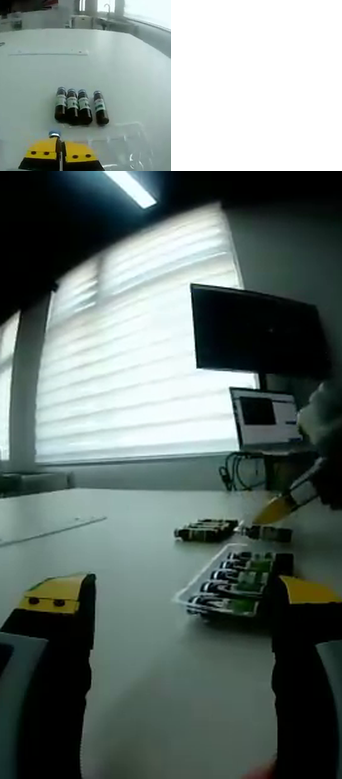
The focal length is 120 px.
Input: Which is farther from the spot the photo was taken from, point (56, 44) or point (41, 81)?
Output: Point (56, 44).
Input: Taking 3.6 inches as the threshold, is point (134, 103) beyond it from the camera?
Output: Yes.
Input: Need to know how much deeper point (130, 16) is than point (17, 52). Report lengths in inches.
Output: About 49.7 inches.
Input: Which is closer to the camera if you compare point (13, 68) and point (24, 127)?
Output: Point (24, 127).
